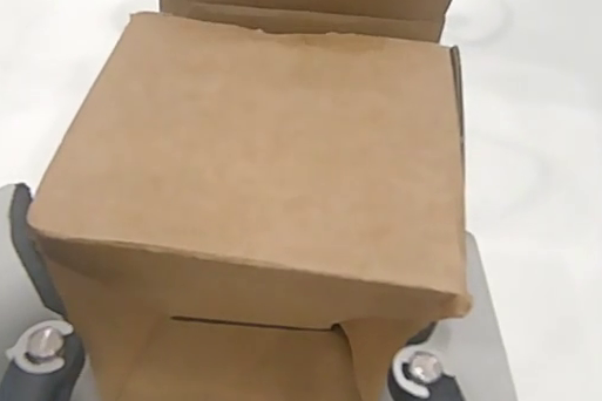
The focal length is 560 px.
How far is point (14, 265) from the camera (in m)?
0.098
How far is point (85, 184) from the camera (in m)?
0.111
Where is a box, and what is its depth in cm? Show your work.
Position in the image: (245, 216)
Endpoints: (41, 180), (464, 213)
Apparent span = sqrt((464 - 41)**2 + (213 - 180)**2) = 424 px
Actual span ~ 8.2 cm
Distance from the camera = focal length * actual span / apparent span = 560 * 8.2 / 424 = 10.8 cm
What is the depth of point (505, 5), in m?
0.320
